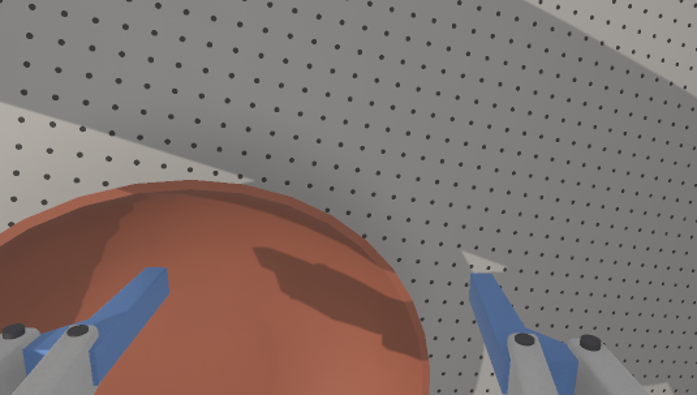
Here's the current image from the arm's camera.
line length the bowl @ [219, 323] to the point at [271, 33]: 12 cm
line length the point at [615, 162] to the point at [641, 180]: 2 cm
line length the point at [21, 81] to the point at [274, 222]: 10 cm
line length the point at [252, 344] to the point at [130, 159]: 9 cm
